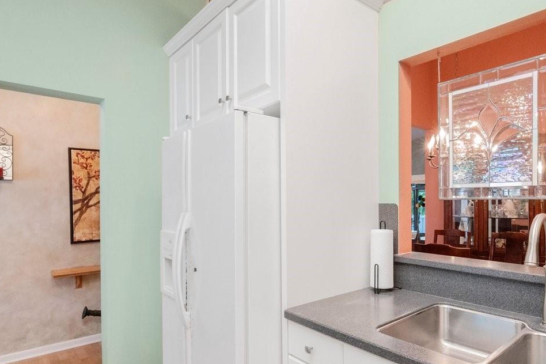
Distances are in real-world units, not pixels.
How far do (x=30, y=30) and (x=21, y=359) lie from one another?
9.48 ft

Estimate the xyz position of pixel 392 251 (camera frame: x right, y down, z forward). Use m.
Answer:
(0.65, 0.38, 1.85)

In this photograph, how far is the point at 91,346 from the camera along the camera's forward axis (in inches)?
152

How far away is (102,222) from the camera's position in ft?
8.86

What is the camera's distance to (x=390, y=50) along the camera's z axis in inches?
79.5

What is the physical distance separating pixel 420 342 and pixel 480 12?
1.52m

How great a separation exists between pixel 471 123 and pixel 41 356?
4.16 metres

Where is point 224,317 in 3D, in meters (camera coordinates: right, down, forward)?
(-0.20, 0.60, 1.61)

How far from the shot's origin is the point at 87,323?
3.94 metres

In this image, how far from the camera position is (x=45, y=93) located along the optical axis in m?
2.63

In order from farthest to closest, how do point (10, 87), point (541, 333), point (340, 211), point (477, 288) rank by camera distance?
point (10, 87) → point (340, 211) → point (477, 288) → point (541, 333)

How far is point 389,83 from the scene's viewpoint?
2024mm

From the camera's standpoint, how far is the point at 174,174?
2172mm

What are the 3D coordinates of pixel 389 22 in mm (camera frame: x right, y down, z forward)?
(673, -890, 2030)

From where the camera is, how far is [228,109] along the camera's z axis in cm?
215

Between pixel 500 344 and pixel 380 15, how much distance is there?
1.81 m

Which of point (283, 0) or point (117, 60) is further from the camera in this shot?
point (117, 60)

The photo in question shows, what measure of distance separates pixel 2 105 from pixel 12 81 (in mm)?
1561

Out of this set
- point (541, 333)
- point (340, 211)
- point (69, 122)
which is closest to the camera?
point (541, 333)

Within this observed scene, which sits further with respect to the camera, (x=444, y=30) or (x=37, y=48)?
(x=37, y=48)

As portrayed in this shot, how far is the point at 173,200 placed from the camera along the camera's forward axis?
219 centimetres

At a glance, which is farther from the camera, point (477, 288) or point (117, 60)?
point (117, 60)

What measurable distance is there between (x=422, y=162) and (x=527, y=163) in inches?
155
